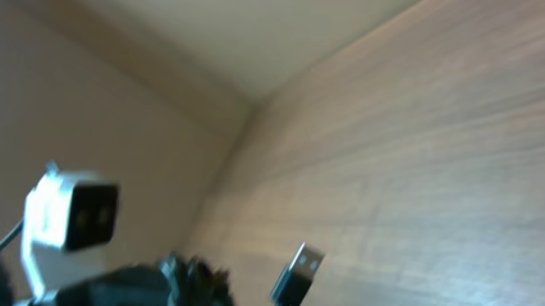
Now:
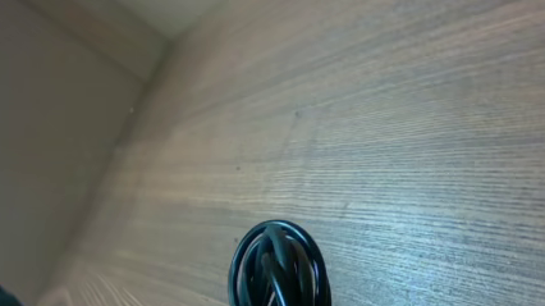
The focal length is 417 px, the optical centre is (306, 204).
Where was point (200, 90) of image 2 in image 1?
[281, 154]
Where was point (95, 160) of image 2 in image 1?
[189, 211]
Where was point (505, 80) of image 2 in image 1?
[540, 169]
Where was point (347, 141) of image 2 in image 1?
[404, 213]
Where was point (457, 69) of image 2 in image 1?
[500, 156]
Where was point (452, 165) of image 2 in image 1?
[492, 243]
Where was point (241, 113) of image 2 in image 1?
[315, 178]
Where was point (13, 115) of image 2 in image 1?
[127, 173]
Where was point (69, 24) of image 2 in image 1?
[175, 96]
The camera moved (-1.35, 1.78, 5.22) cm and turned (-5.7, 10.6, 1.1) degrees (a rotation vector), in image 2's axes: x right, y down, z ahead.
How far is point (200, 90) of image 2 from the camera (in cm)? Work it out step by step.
Match in image 1: (281, 154)
Lens distortion: small
Corrected for the turn = (281, 154) rotated by (5.7, -10.6, -1.1) degrees = (199, 110)
Disparity in y = 110 - 90 = 20 px
Pixels from centre = 110 - 204 = -94 px
Depth = (focal length * move down - pixels from centre * move ahead) / disparity = (417 * 1.78 - (-94) * 5.22) / 20 = (742.26 - (-490.68)) / 20 = 1232.94 / 20 = 61.6 cm
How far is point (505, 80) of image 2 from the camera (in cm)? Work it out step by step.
Match in image 1: (540, 169)
Lens distortion: small
Corrected for the turn = (540, 169) rotated by (5.7, -10.6, -1.1) degrees = (448, 128)
Disparity in x = 448 - 505 = -57 px
Pixels from centre = 448 - 306 = 142 px
Depth = (focal length * move right - pixels from centre * move ahead) / disparity = (417 * (-1.35) - 142 * 5.22) / (-57) = (-562.95 - 741.24) / (-57) = -1304.19 / (-57) = 22.9 cm
